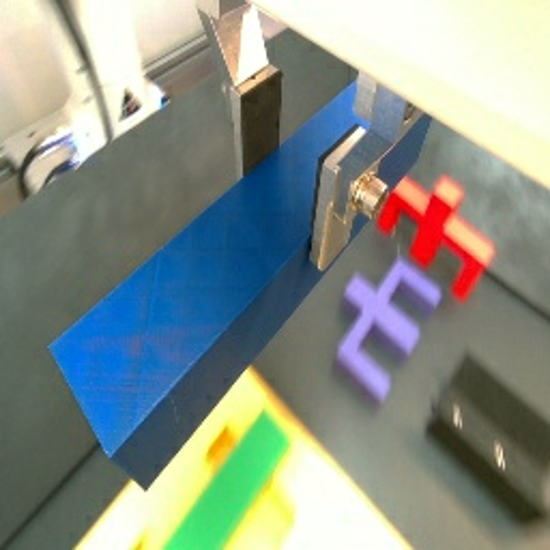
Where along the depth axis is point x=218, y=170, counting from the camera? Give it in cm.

46.6 cm.

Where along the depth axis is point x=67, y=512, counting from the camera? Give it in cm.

35.6 cm.

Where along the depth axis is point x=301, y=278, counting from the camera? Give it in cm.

16.3 cm.

